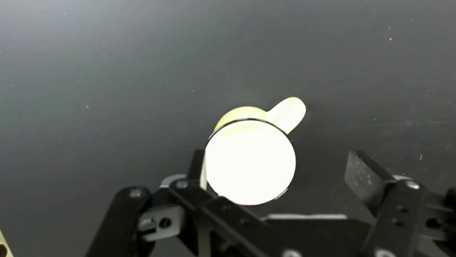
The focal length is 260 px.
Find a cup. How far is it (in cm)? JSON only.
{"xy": [249, 162], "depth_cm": 25.2}
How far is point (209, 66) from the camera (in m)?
0.316
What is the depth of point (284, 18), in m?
0.297
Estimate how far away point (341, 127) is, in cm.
33.3
